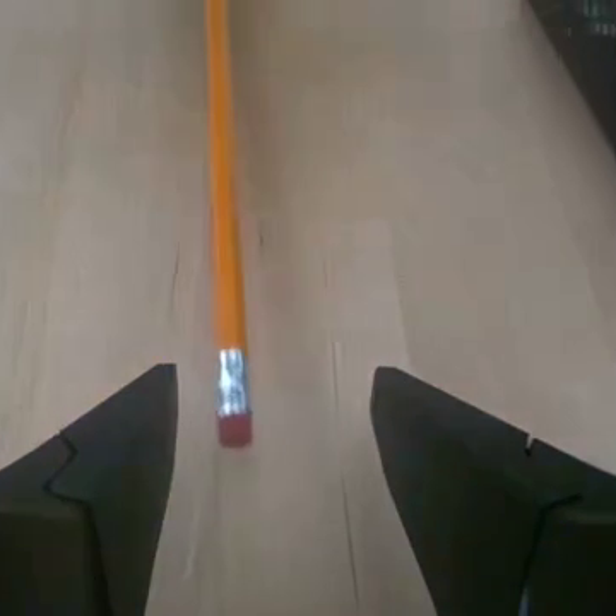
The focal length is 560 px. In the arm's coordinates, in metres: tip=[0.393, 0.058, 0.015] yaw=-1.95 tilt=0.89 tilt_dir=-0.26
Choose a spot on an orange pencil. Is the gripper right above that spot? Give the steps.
Orange pencil: pixel (233, 411)
Where the gripper would land: (287, 431)
Error right in the picture: about -0.011 m
Error up in the picture: about 0.004 m
Picture right, in the arm's axes = (cos(yaw), sin(yaw)) = (cos(-1.95), sin(-1.95)) = (-0.370, -0.929)
Picture up, in the arm's axes = (-sin(yaw), cos(yaw)) = (0.929, -0.370)
Move = error right * picture right + error up * picture up = -0.011 * (-0.370, -0.929) + 0.004 * (0.929, -0.370) = (0.008, 0.009) m
Target = tip + move = (0.393, 0.058) + (0.008, 0.009) = (0.401, 0.067) m
Length of the move = sqrt(0.008^2 + 0.009^2) = 0.012 m
Lined up (within 0.02 m)? 0.012 < 0.02, so yes
